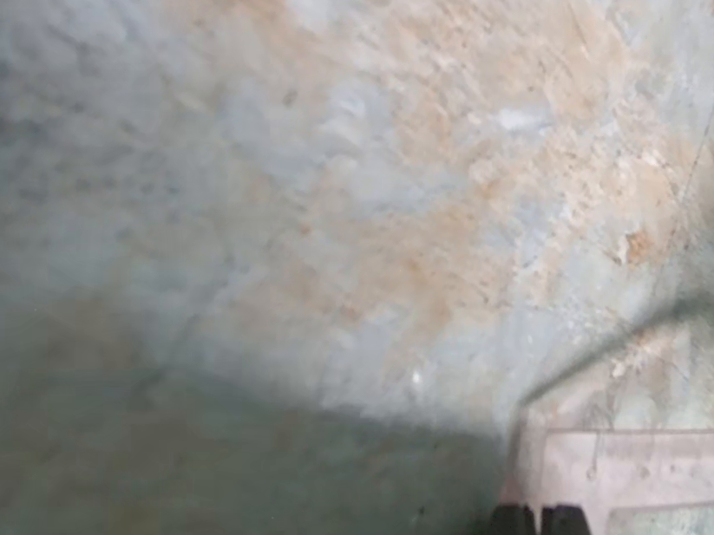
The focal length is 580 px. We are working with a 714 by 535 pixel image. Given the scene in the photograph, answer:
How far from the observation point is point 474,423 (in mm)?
92

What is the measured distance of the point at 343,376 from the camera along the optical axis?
7.9 centimetres

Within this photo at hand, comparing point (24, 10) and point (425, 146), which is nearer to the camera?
point (24, 10)

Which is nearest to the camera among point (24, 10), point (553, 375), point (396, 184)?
point (24, 10)

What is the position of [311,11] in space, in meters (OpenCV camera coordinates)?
(-0.005, -0.027, 0.068)

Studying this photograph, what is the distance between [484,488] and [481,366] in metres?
0.02

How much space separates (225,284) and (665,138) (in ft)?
0.29

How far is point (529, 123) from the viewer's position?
8.8cm

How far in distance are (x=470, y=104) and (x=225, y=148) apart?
33 mm

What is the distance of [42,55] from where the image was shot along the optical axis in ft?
0.19

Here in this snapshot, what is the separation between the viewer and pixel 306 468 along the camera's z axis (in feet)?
0.26

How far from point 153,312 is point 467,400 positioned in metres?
0.04

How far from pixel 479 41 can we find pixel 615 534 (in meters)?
0.10

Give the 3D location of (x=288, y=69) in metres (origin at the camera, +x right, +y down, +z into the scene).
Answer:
(-0.007, -0.021, 0.068)

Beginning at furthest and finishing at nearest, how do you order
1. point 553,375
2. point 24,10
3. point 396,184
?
point 553,375
point 396,184
point 24,10

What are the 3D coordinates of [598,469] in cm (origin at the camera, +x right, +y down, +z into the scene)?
(4.3, 3.4, 10.1)

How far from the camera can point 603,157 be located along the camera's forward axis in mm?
98

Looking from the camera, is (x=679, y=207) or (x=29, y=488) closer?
(x=29, y=488)

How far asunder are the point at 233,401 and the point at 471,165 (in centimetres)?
4.1

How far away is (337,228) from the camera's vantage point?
7.5 cm

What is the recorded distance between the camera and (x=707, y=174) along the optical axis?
118 mm

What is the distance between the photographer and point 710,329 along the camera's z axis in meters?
0.13

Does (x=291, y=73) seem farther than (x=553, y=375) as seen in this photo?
No
